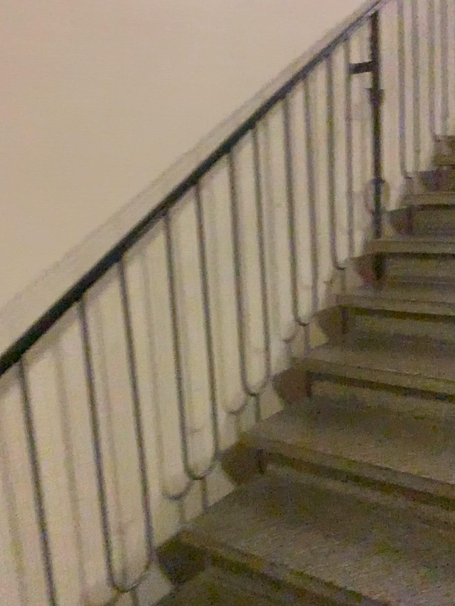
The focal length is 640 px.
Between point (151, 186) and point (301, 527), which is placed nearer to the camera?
point (301, 527)

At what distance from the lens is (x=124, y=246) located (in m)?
1.83

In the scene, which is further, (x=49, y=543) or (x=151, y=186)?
(x=151, y=186)

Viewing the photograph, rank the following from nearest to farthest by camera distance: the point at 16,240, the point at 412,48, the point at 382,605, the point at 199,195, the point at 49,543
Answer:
the point at 382,605 → the point at 16,240 → the point at 49,543 → the point at 199,195 → the point at 412,48

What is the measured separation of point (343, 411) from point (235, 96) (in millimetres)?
1106

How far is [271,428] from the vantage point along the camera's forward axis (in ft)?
6.75

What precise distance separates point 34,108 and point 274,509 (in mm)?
1257

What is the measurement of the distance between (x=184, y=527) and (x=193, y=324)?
639mm

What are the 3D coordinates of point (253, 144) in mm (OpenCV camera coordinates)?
(92, -554, 2240)

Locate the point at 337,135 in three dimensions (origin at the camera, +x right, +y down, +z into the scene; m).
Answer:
(0.45, -0.68, 2.60)

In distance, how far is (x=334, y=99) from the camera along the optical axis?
8.39 feet

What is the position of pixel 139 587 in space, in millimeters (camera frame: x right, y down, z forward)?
(-260, 846, 1883)

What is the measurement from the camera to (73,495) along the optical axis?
178 cm

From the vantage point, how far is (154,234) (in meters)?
1.92

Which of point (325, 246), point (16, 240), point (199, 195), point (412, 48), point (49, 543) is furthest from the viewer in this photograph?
point (412, 48)

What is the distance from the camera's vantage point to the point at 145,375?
1930 millimetres

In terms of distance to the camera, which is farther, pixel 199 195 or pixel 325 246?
pixel 325 246

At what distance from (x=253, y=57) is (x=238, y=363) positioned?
3.45 ft

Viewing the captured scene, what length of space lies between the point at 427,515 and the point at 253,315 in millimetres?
914

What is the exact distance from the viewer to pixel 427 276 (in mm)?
2489

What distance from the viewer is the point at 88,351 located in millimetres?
1764

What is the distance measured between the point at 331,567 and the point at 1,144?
4.22 ft

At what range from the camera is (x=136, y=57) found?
180cm
